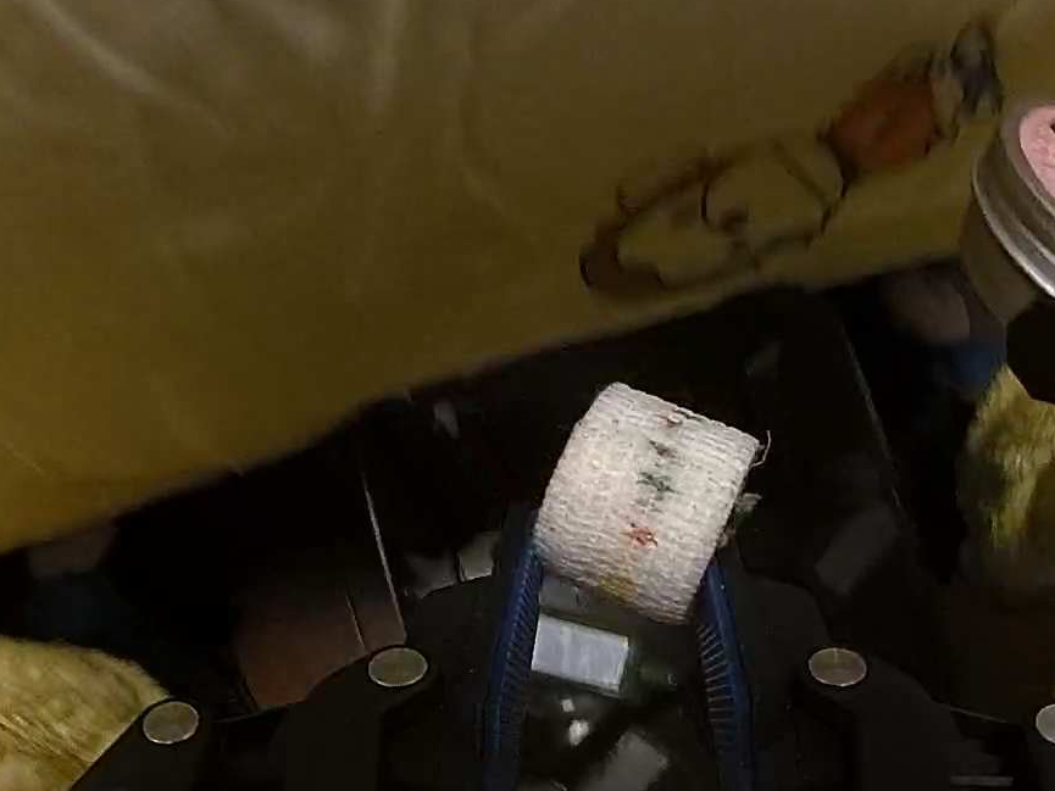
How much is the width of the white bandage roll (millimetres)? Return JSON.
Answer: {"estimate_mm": 25}
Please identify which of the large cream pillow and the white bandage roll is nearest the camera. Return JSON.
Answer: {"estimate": "large cream pillow"}
